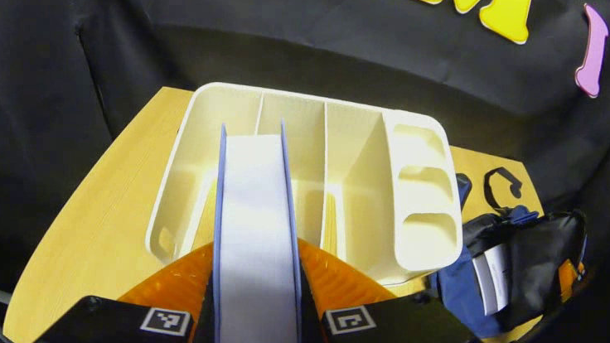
| estimated depth of the book at (x=258, y=248) | 122 millimetres |
| estimated depth of the spot at (x=225, y=71) | 501 millimetres |
| estimated depth of the spot at (x=411, y=58) | 450 millimetres |
| estimated depth of the spot at (x=285, y=5) | 390 millimetres |
| estimated depth of the spot at (x=194, y=270) | 108 millimetres |
